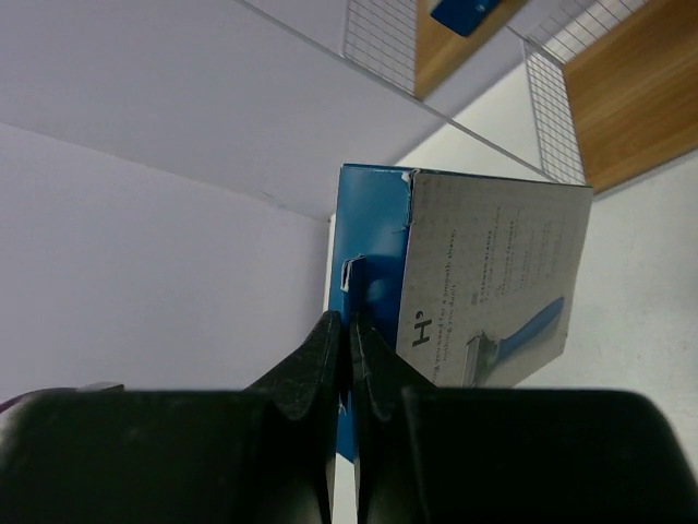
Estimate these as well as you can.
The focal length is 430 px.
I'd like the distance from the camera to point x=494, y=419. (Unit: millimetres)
That's 32 mm.

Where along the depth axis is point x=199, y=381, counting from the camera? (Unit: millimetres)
Close to 831 mm.

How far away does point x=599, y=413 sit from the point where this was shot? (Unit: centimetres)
Roughly 3.2 cm.

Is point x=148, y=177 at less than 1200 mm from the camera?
Yes

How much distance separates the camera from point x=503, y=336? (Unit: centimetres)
Approximately 19.8 cm.

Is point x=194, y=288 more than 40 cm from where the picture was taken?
Yes

